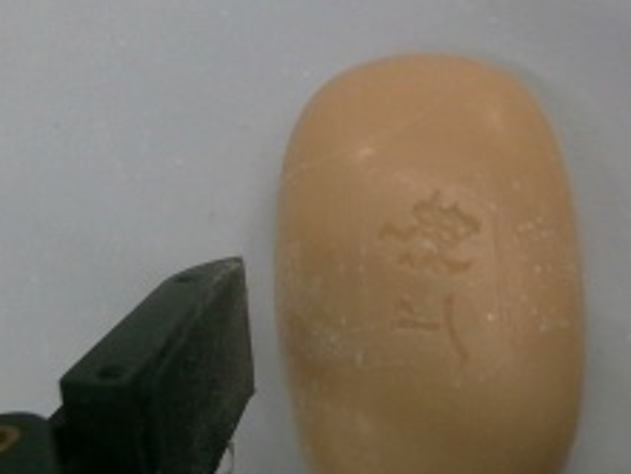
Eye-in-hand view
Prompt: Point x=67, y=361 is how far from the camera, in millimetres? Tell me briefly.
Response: From where the picture was taken, point x=67, y=361 is about 142 mm away.

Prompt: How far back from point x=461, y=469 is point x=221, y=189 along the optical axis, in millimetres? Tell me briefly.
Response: Subtracting the depth of point x=461, y=469 from that of point x=221, y=189 gives 37 mm.

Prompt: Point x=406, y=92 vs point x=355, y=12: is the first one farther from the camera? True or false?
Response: False

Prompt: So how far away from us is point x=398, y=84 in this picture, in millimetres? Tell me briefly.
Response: In camera coordinates, point x=398, y=84 has a depth of 114 mm.

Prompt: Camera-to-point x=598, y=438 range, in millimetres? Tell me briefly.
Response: From where the picture was taken, point x=598, y=438 is about 121 mm away.

